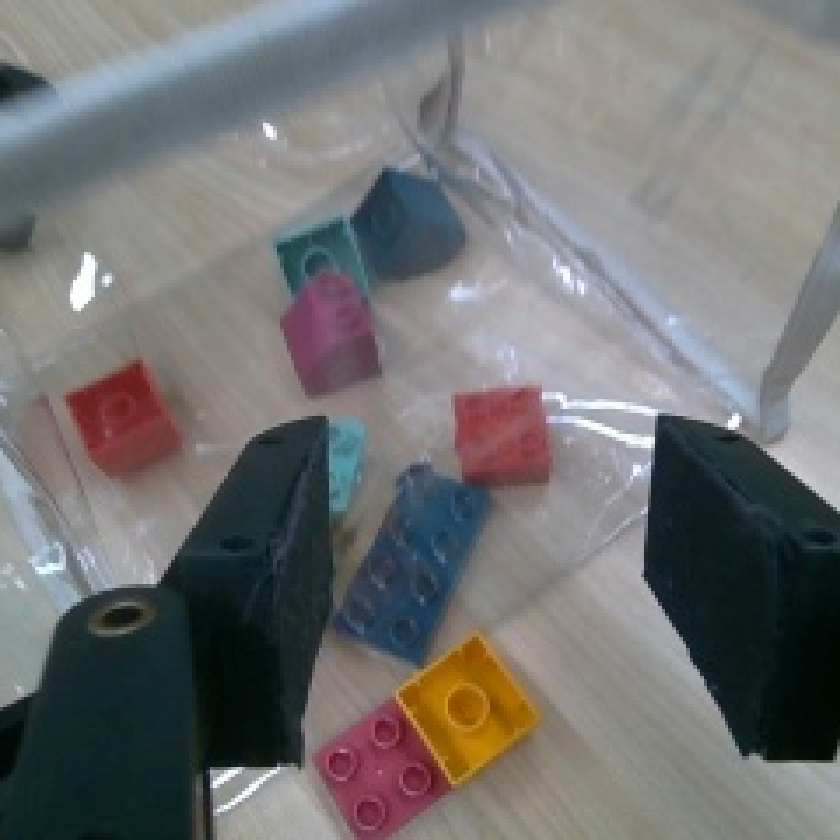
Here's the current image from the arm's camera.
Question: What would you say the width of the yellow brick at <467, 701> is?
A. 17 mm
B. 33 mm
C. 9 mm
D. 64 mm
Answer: B

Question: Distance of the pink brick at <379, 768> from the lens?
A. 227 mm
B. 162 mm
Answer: A

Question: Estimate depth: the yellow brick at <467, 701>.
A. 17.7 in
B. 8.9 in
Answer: B

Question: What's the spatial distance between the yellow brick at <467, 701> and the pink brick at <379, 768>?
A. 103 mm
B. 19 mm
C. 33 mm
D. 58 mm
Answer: C

